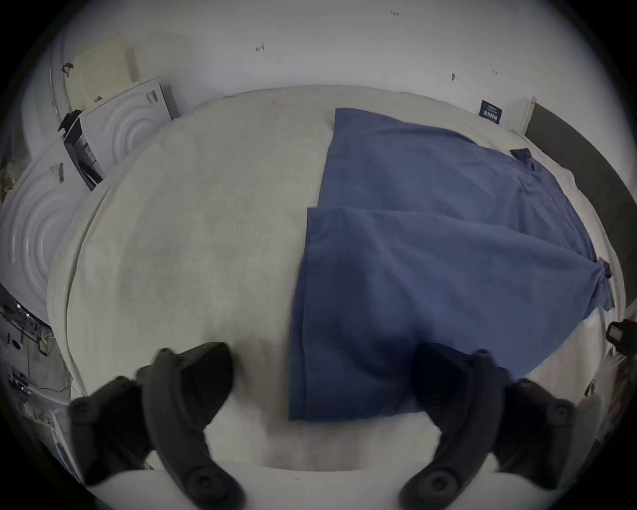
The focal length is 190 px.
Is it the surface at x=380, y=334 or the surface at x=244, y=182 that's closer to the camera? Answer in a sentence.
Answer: The surface at x=380, y=334 is the nearer one.
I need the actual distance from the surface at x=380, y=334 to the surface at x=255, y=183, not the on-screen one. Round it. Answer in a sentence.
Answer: That's roughly 0.17 m.
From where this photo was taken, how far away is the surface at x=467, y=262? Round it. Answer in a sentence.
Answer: I'd estimate 0.12 m.
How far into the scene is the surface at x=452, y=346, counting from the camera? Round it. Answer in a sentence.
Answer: The surface at x=452, y=346 sits about 0.09 m away.
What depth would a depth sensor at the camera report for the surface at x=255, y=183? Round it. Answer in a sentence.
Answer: It's about 0.17 m away.
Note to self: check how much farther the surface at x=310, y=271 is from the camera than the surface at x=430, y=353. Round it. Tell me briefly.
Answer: Just about 0.05 m.
